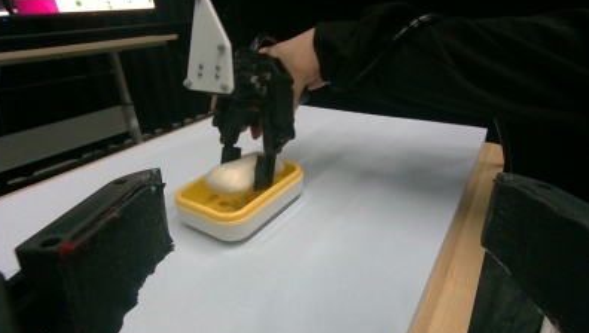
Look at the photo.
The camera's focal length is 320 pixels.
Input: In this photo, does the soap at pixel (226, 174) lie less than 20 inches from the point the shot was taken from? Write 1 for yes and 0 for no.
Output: 1
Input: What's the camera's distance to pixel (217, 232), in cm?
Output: Somewhere near 31 centimetres.
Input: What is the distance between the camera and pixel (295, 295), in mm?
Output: It's 254 millimetres away.
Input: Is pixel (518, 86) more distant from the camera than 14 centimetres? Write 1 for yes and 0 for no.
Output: 1
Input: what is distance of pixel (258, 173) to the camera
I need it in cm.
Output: 34 centimetres or so.
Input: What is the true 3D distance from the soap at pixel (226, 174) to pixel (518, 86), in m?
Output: Just about 0.28 metres.
